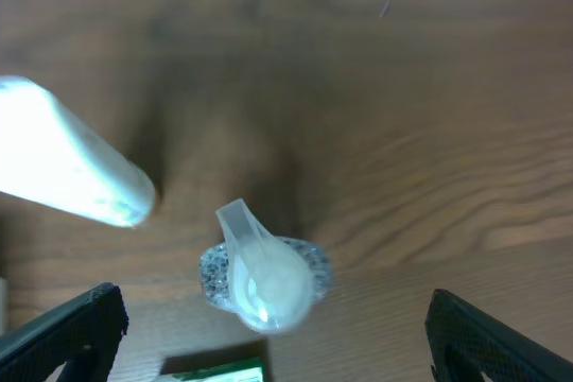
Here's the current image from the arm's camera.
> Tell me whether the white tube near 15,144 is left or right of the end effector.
Left, as far as I can tell.
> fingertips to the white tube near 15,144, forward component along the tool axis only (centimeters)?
5 centimeters ahead.
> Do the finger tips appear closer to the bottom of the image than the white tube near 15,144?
Yes.
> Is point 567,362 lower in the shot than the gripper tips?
Yes.
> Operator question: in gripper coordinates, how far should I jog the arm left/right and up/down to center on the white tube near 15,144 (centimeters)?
The gripper should go 10 centimeters to the left and 3 centimeters up.
